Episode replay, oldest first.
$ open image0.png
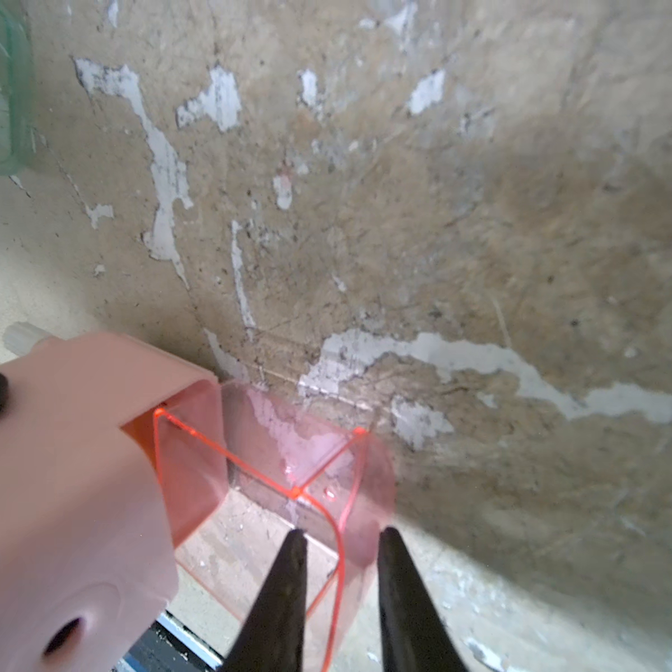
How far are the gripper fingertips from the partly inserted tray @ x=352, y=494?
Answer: Something like 1.9cm.
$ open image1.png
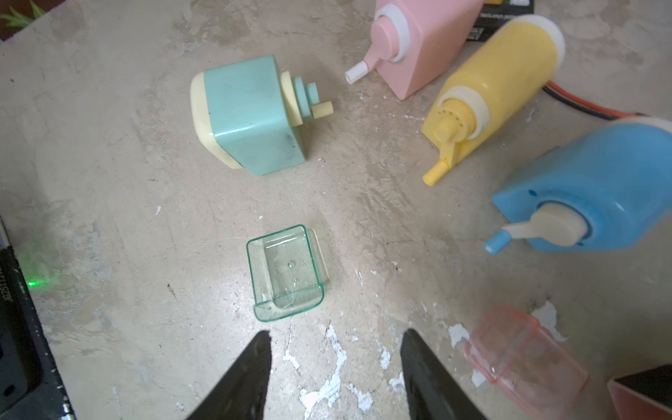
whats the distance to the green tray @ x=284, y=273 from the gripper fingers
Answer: Approximately 12.7cm.
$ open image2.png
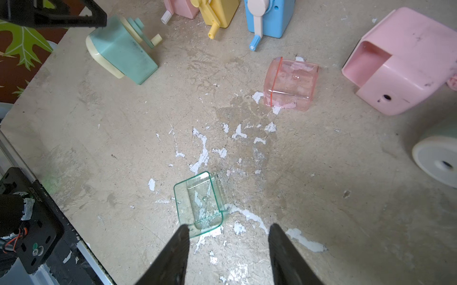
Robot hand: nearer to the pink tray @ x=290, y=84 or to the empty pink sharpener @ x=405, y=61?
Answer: Closest is the pink tray.
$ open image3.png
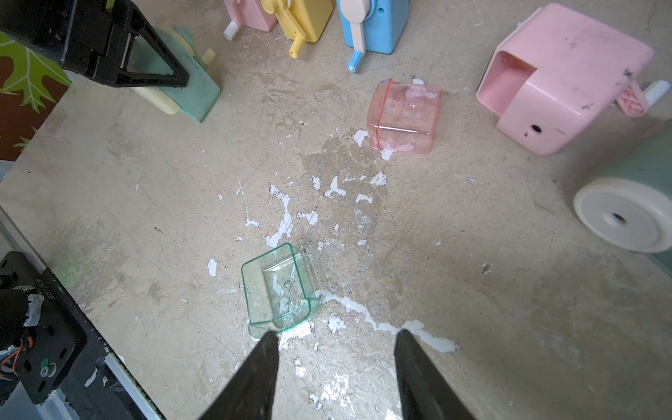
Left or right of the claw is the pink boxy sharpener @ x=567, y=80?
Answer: From what I can see, right.
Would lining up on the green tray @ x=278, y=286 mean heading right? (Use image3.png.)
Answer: No.
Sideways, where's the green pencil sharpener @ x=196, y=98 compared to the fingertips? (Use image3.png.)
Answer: About 16.9cm left.
